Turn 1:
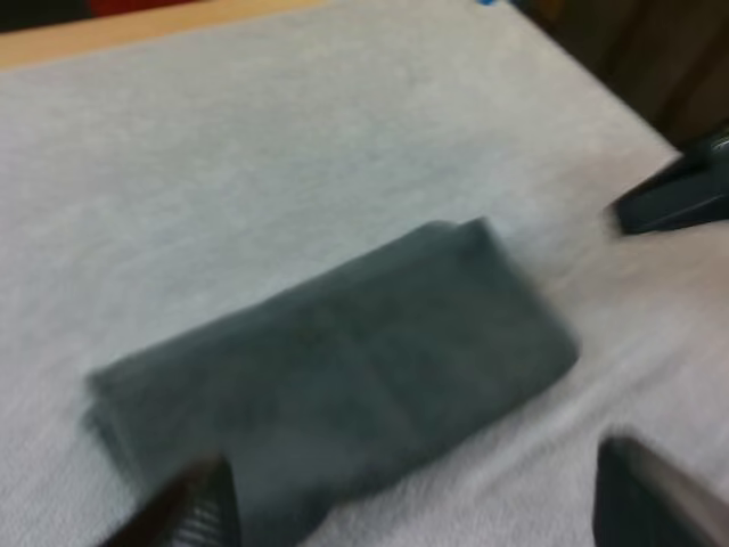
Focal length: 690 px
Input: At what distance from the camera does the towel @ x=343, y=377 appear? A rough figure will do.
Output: ~41 centimeters
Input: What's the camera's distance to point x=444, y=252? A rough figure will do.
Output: ~49 centimeters
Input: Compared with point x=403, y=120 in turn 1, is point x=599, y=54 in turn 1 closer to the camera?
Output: No
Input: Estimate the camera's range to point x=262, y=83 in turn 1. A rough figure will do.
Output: ~55 centimeters
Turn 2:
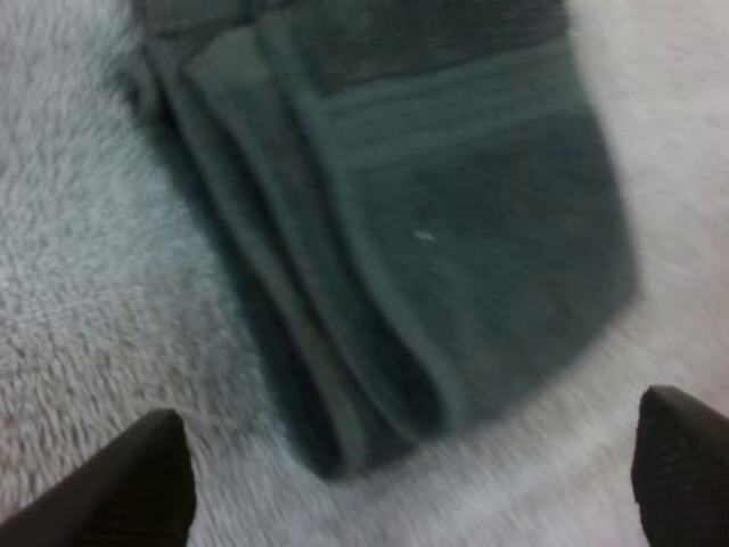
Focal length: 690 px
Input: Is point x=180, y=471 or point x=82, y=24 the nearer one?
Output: Point x=180, y=471
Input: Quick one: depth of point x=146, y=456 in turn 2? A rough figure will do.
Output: ~8 centimeters
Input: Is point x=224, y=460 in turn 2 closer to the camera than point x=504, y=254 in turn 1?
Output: Yes
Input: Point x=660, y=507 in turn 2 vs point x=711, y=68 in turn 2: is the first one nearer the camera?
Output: Yes
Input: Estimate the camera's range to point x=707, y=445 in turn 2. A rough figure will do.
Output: ~7 centimeters
